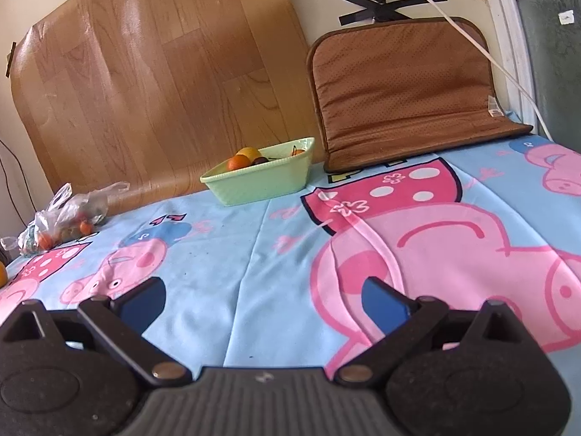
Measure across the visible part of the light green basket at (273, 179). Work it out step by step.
Physical size ≈ 15.5 cm
Edges: (209, 188), (311, 161)
Size in the image = sqrt((311 - 209)^2 + (188 - 161)^2) = 106 px
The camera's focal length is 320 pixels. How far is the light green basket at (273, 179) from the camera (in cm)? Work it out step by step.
Depth = focal length * physical size / size in the image = 320 * 15.5 / 106 = 46.8 cm
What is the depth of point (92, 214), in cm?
63.1
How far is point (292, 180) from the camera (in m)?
0.44
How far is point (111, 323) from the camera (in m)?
0.07
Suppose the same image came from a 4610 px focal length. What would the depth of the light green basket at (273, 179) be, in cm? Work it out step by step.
Depth = focal length * physical size / size in the image = 4610 * 15.5 / 106 = 674.1 cm
